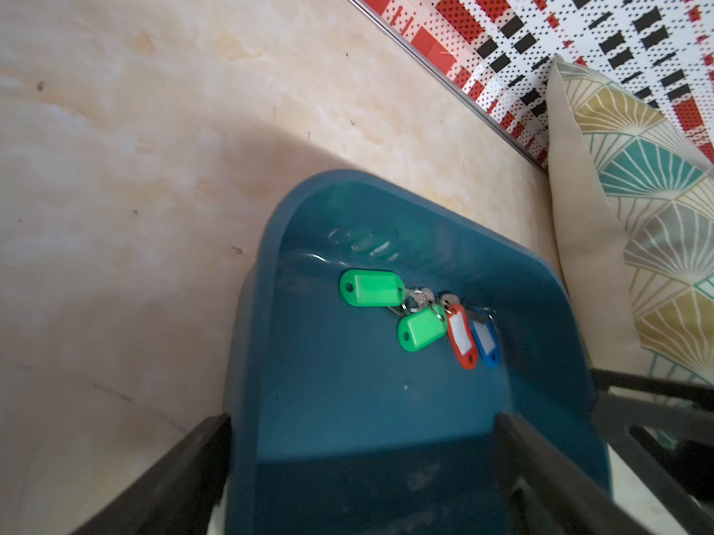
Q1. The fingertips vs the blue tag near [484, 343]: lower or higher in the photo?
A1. lower

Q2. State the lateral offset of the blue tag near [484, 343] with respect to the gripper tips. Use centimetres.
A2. 10.3 centimetres to the right

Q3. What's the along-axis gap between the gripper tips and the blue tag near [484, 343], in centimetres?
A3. around 13.7 centimetres

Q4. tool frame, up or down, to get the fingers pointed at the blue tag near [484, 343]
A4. down

